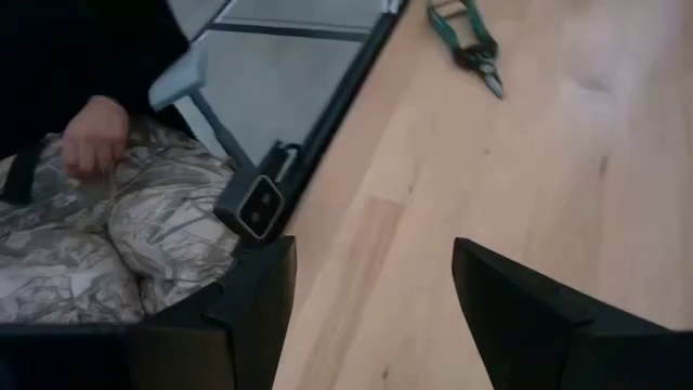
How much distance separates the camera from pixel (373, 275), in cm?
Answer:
about 26.8 cm
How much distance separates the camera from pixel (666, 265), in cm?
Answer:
about 22.8 cm
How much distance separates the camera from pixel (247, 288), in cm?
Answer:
about 7.1 cm
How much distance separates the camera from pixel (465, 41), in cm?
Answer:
about 38.0 cm
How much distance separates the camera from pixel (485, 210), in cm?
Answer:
about 27.5 cm
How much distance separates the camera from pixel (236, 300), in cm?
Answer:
about 6.6 cm
